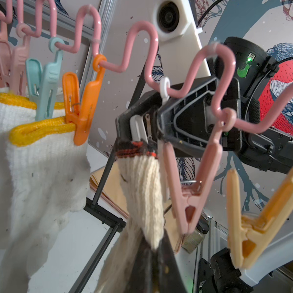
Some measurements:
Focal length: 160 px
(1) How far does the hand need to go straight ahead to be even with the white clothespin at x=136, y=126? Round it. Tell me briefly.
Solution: That'd be 4 centimetres.
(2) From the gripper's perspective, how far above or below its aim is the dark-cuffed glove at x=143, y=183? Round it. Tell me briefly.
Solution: The dark-cuffed glove at x=143, y=183 is 4 centimetres up.
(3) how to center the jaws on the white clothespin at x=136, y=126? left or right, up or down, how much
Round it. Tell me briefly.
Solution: Shift it 1 centimetre to the left and 5 centimetres up.
